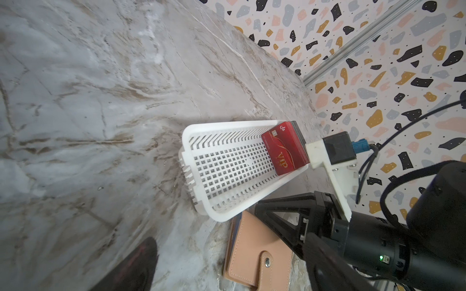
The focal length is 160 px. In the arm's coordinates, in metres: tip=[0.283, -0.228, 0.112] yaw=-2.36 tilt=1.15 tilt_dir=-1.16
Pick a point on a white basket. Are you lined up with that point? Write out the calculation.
White basket: pixel (186, 141)
Where the gripper would land if lowered vertically: (167, 250)
Error right in the picture: about -0.015 m (measured in the arm's xy plane; from this camera angle, the point appears right of the landing spot)
Error up in the picture: about 0.090 m
Picture right, in the arm's axes = (cos(yaw), sin(yaw)) = (cos(-2.36), sin(-2.36)) = (-0.710, -0.704)
Picture up, in the arm's axes = (-sin(yaw), cos(yaw)) = (0.704, -0.710)
Move = error right * picture right + error up * picture up = -0.015 * (-0.710, -0.704) + 0.090 * (0.704, -0.710) = (0.074, -0.053) m
New position = tip + move = (0.283, -0.228) + (0.074, -0.053) = (0.357, -0.281) m
Length of the move = sqrt(0.074^2 + (-0.053)^2) = 0.091 m
Lined up (within 0.02 m)? 0.091 >= 0.02, so no
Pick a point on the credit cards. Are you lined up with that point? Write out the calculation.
Credit cards: pixel (283, 148)
Where the gripper would land if lowered vertically: (167, 250)
Error right in the picture: about 0.175 m
Error up in the picture: about 0.158 m
Picture right, in the arm's axes = (cos(yaw), sin(yaw)) = (cos(-2.36), sin(-2.36)) = (-0.710, -0.704)
Picture up, in the arm's axes = (-sin(yaw), cos(yaw)) = (0.704, -0.710)
Move = error right * picture right + error up * picture up = 0.175 * (-0.710, -0.704) + 0.158 * (0.704, -0.710) = (-0.013, -0.235) m
New position = tip + move = (0.283, -0.228) + (-0.013, -0.235) = (0.270, -0.463) m
Length of the move = sqrt((-0.013)^2 + (-0.235)^2) = 0.235 m
Lined up (within 0.02 m)? 0.235 >= 0.02, so no
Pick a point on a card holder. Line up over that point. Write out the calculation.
Card holder: pixel (254, 254)
Where the gripper would land if lowered vertically: (167, 250)
Error right in the picture: about 0.107 m
Error up in the picture: about -0.003 m
Picture right, in the arm's axes = (cos(yaw), sin(yaw)) = (cos(-2.36), sin(-2.36)) = (-0.710, -0.704)
Picture up, in the arm's axes = (-sin(yaw), cos(yaw)) = (0.704, -0.710)
Move = error right * picture right + error up * picture up = 0.107 * (-0.710, -0.704) + (-0.003) * (0.704, -0.710) = (-0.078, -0.073) m
New position = tip + move = (0.283, -0.228) + (-0.078, -0.073) = (0.205, -0.301) m
Length of the move = sqrt((-0.078)^2 + (-0.073)^2) = 0.107 m
Lined up before the move (within 0.02 m)? 0.107 >= 0.02, so no
